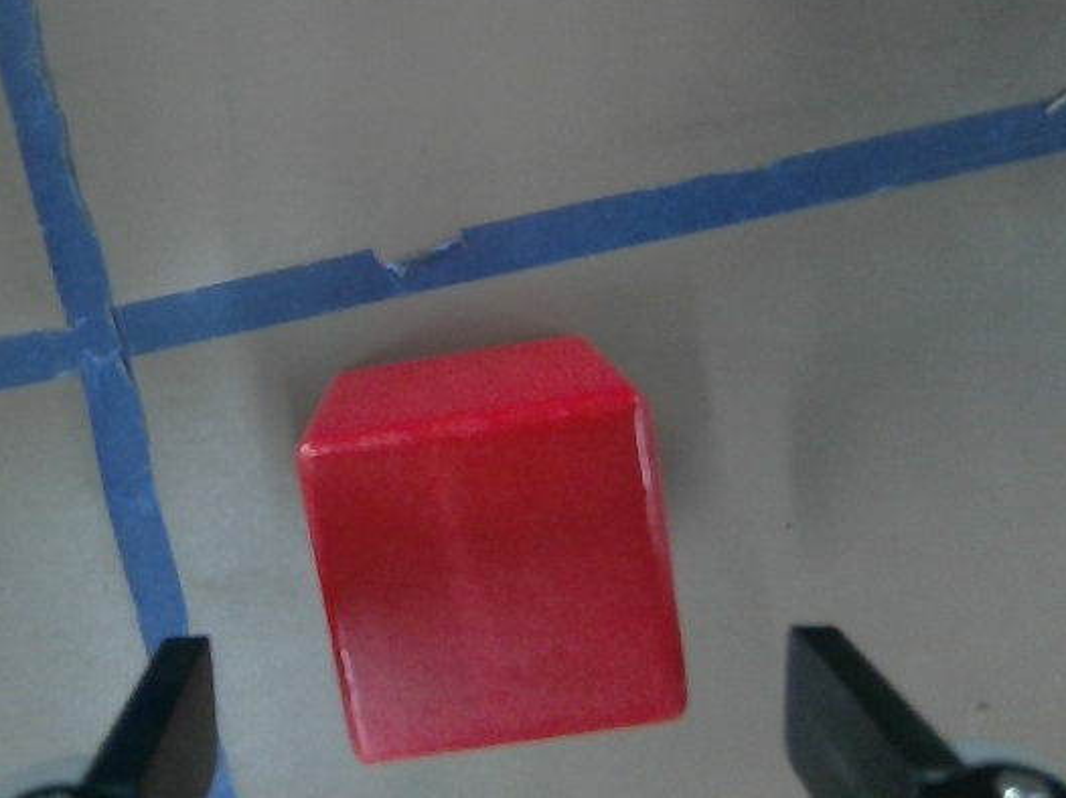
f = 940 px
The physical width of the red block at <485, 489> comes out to 1.9 inches.
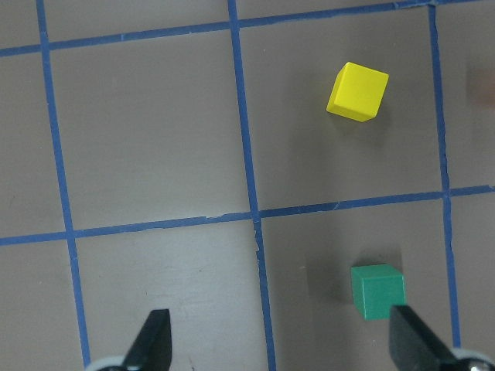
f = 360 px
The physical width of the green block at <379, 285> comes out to 2.5 inches.
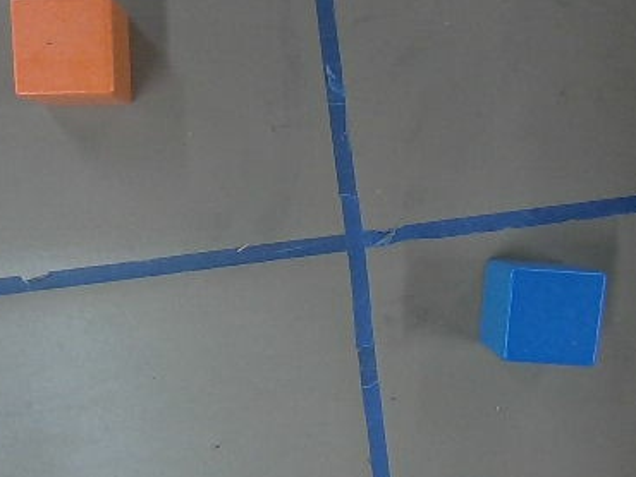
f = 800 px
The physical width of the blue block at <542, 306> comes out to 2.3 inches.
